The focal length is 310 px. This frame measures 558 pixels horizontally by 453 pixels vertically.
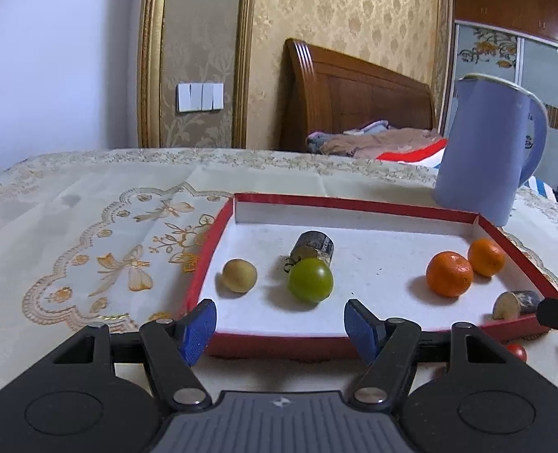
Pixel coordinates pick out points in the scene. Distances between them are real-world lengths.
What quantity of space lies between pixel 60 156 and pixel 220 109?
581mm

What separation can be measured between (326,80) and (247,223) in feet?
3.841

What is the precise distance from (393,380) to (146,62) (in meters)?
0.939

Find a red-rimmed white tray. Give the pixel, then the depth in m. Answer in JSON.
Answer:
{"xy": [366, 206], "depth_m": 0.344}

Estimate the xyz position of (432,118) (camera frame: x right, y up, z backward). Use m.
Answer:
(1.350, 0.955, -2.366)

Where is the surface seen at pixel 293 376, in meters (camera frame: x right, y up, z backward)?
(0.009, -0.092, -0.174)

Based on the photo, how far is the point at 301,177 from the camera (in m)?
0.510

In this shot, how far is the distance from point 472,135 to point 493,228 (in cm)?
16.7

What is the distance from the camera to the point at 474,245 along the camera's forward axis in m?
0.280

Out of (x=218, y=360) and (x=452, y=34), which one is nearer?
(x=218, y=360)

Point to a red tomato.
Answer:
(517, 351)

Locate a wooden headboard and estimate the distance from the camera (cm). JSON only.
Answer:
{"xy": [349, 93], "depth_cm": 141.4}

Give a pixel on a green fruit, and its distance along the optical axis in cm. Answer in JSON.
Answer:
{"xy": [310, 279], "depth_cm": 22.4}

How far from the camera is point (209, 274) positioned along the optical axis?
0.761ft

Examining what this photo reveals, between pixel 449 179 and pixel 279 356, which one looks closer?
pixel 279 356

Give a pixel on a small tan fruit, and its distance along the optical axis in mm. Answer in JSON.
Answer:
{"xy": [240, 275], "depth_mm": 230}

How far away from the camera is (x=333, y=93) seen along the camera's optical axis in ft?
4.344

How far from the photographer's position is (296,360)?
0.183m

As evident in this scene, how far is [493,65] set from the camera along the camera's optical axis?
8.322 feet

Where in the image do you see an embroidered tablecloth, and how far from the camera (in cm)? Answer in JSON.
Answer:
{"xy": [77, 225], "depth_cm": 31.2}

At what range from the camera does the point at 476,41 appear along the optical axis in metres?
2.565

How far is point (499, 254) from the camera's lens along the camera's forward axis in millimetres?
262

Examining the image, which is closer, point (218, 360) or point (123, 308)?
point (218, 360)
